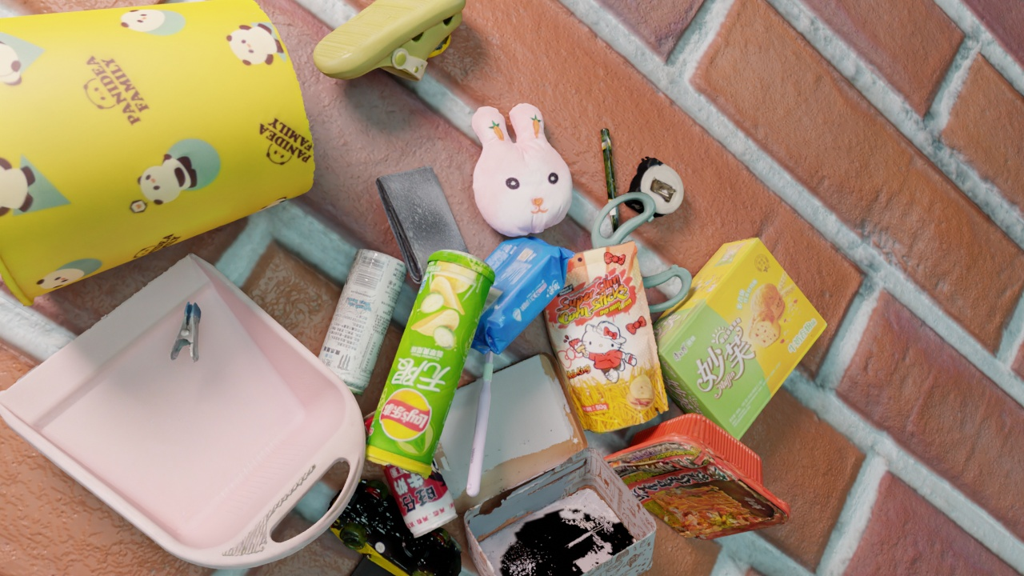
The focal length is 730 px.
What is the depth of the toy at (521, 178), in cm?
84.8
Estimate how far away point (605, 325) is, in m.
0.82
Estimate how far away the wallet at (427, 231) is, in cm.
79.6
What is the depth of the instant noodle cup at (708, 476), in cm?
85.3
